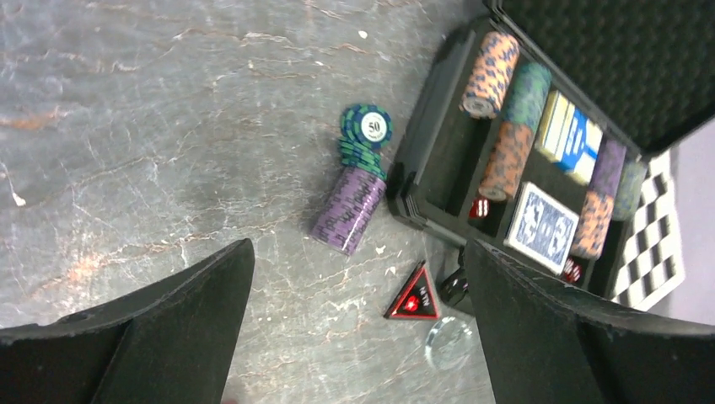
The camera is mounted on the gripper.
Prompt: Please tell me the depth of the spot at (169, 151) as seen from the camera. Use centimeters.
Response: About 26.5 centimeters.

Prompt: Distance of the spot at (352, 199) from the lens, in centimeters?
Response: About 29.5 centimeters from the camera.

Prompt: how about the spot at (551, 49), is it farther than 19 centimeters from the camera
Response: yes

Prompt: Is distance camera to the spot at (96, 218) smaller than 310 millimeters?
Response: yes

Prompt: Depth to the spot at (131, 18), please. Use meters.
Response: It's about 0.253 meters away.

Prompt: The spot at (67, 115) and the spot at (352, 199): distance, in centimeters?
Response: It comes to 20.2 centimeters.

